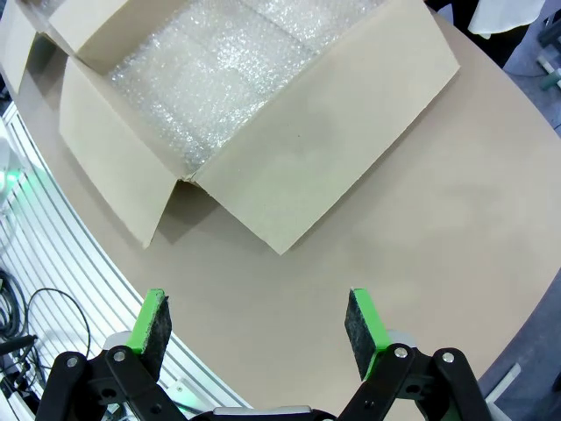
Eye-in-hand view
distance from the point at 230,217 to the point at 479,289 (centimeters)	33
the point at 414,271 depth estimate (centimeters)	36
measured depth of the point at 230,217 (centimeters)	38
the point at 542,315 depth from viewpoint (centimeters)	109
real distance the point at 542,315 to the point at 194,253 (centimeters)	158
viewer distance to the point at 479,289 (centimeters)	35
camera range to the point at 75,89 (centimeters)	32
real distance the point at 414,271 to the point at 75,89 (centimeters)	48
